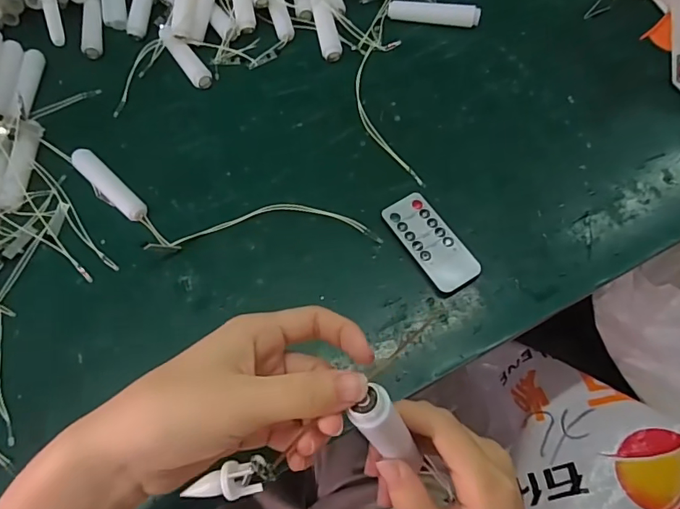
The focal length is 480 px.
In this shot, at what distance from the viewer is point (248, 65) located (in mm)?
469

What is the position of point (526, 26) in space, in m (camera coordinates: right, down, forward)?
(0.190, -0.235, 0.488)

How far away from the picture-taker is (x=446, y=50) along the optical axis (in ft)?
1.535

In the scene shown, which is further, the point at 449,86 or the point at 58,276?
the point at 449,86

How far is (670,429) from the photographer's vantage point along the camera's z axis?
0.552 metres

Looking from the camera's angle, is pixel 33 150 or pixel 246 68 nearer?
pixel 33 150

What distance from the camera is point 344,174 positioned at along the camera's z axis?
412 millimetres

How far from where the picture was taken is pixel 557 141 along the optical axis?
424mm

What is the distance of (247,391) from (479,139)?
0.324m

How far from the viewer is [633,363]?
65.9cm

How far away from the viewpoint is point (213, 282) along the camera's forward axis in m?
0.372

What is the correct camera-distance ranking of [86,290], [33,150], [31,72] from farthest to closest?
[31,72] > [33,150] > [86,290]

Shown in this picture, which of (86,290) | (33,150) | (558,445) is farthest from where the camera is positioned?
(558,445)

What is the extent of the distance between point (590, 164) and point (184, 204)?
0.347 m

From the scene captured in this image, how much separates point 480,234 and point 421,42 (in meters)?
0.216

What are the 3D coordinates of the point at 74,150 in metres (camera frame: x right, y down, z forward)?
(-0.240, -0.094, 0.415)

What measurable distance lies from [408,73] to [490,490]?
1.179ft

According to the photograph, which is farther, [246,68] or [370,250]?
[246,68]

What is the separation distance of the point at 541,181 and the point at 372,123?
15.4 cm

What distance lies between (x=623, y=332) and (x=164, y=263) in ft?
1.845

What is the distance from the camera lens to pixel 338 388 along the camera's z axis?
206 millimetres

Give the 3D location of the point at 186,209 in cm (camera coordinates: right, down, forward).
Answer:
(-13.0, -3.9, 39.8)

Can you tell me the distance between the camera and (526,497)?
0.600 meters
